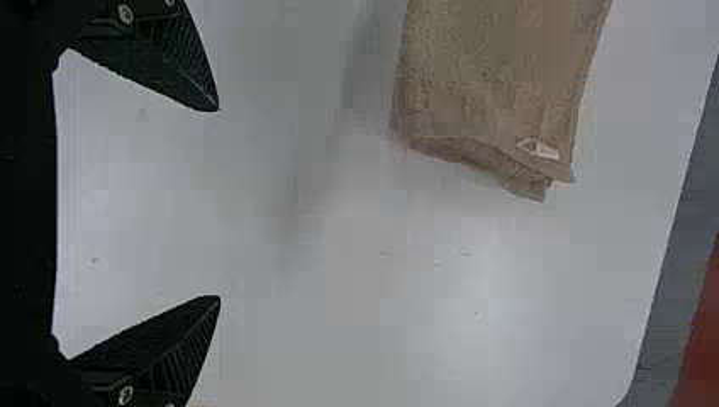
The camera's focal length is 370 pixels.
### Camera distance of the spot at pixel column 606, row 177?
35.2 cm

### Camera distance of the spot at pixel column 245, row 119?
25.2 cm

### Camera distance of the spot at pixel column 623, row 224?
36.6 cm

